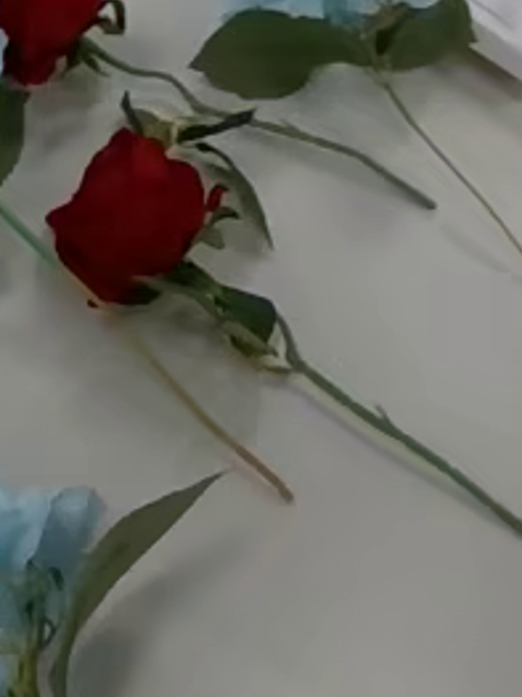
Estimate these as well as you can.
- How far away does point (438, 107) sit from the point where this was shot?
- Maybe 731 mm.
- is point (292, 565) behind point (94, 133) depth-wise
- No.
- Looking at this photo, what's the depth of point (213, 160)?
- 609 mm, roughly.
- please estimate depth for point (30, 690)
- It's 362 mm away.
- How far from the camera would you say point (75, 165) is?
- 564 mm from the camera.
